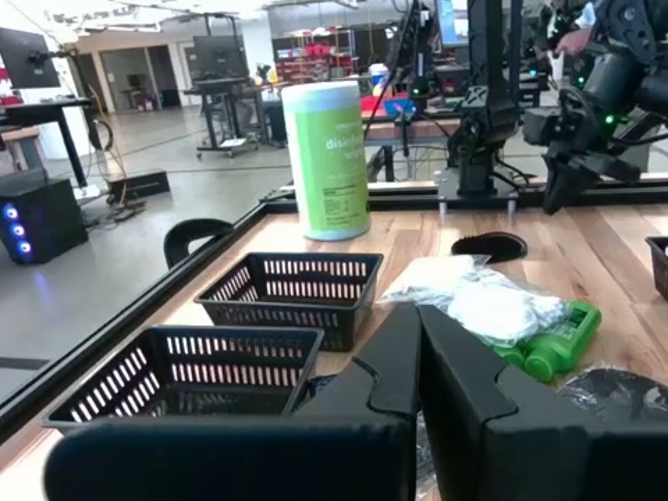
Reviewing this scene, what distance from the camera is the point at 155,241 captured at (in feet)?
11.349

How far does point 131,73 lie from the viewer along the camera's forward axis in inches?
192.67

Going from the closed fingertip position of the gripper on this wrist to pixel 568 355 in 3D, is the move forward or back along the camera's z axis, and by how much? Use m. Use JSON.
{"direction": "forward", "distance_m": 0.222}

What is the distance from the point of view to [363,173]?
66.3 cm

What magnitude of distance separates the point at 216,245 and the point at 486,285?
0.411 metres

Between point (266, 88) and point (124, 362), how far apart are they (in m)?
4.602

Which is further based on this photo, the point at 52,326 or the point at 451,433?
the point at 52,326

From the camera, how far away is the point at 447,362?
7.3cm

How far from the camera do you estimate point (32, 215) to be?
3.266 metres

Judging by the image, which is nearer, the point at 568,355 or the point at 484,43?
the point at 568,355

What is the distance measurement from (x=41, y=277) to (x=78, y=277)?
281mm

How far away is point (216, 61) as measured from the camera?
4.597 metres

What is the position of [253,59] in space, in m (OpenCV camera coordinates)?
(-0.784, -1.907, 4.586)

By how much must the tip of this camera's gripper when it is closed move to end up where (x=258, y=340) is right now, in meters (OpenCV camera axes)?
(-0.079, 0.051, 0.256)

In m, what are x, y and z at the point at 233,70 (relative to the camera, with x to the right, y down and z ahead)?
(-0.995, -1.803, 4.621)

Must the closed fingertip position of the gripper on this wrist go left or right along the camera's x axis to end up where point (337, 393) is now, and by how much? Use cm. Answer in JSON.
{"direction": "left", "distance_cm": 1.9}

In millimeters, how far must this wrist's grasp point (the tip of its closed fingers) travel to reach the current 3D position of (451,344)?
28

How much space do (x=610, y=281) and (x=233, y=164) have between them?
4.921m

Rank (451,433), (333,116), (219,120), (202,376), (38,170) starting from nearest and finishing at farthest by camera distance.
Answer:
(451,433) → (202,376) → (333,116) → (38,170) → (219,120)

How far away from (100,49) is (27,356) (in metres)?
3.759

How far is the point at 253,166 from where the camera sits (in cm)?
478.3

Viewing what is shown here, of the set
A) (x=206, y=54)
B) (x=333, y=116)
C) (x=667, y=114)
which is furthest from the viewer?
(x=206, y=54)

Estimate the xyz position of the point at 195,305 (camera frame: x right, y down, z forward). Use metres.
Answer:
(-0.158, 0.063, 0.535)

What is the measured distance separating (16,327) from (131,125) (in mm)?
3278

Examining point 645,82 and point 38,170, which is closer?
point 645,82

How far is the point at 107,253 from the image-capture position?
332.4cm

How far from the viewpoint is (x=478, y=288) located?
405 mm
